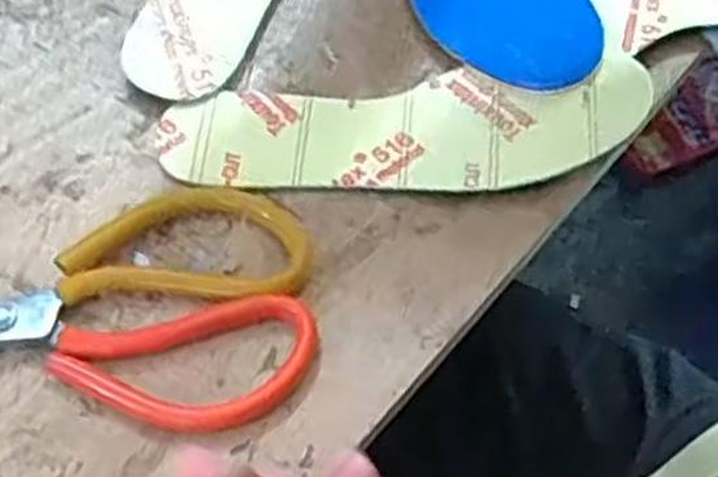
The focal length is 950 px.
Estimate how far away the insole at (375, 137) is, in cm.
42.9
